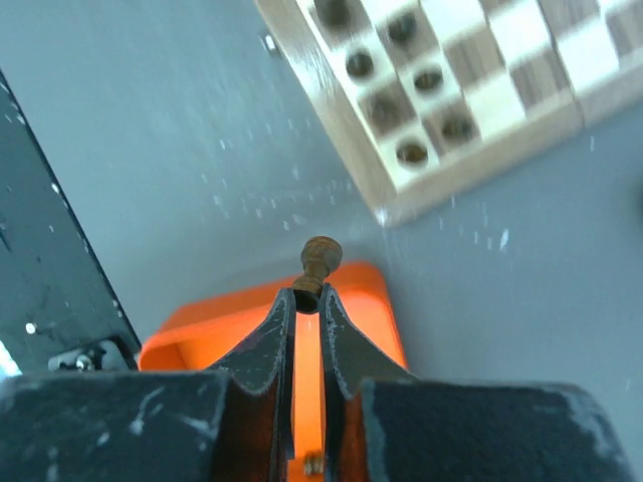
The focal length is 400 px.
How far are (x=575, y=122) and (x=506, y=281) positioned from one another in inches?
4.82

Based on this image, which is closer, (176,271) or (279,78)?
(279,78)

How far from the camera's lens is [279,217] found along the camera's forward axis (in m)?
0.30

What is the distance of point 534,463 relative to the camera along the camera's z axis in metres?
0.03

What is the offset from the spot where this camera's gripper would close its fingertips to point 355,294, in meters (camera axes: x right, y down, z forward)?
(0.026, 0.013, 0.108)

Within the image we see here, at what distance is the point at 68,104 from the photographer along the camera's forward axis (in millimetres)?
285

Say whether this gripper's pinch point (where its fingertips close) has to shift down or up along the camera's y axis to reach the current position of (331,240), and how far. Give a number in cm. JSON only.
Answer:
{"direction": "up", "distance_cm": 2.2}

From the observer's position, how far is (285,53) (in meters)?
0.24

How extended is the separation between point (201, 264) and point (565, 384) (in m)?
0.32

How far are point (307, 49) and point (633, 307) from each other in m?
0.31

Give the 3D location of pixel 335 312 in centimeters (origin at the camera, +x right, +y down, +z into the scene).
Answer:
(0.4, 2.0, 11.7)

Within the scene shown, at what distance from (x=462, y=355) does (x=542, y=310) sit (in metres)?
0.07

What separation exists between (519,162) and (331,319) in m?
0.23

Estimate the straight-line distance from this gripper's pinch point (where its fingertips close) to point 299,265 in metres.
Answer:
0.16

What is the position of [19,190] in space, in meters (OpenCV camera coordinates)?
(-0.234, -0.042, 0.302)

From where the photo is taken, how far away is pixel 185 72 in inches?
10.79

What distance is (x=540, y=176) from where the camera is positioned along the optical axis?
0.918 feet

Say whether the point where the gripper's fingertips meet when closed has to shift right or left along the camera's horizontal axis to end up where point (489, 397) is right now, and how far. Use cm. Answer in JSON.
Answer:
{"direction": "right", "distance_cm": 1.8}

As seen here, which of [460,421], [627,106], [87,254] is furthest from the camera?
[87,254]

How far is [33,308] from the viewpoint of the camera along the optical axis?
329 millimetres

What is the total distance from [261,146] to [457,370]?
0.24 meters

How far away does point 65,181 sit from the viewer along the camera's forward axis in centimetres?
30.1

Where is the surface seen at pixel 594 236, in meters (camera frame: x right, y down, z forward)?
(0.203, -0.006, 0.290)

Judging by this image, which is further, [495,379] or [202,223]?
[495,379]

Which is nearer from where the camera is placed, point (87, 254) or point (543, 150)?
point (543, 150)

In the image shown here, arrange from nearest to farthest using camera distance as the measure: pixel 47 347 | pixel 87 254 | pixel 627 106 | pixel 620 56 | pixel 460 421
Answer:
pixel 460 421 → pixel 620 56 → pixel 627 106 → pixel 87 254 → pixel 47 347

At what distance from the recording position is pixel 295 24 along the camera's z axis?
23.9cm
